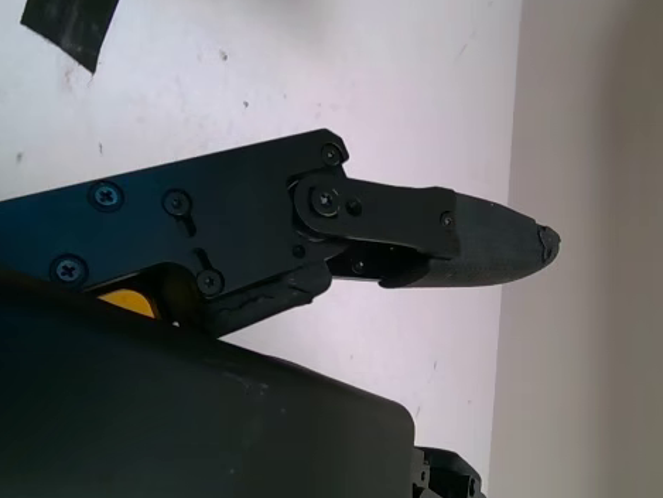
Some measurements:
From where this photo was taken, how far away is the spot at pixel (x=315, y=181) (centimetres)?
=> I'd estimate 9 centimetres.
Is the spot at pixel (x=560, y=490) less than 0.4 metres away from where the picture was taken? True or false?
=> False.
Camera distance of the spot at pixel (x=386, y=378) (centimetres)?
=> Estimated at 41 centimetres.
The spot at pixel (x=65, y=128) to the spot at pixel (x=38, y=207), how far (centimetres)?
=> Straight line: 15 centimetres.
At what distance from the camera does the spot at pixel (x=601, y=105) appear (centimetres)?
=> The spot at pixel (x=601, y=105) sits about 91 centimetres away.
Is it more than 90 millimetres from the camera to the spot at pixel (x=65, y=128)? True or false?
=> True.
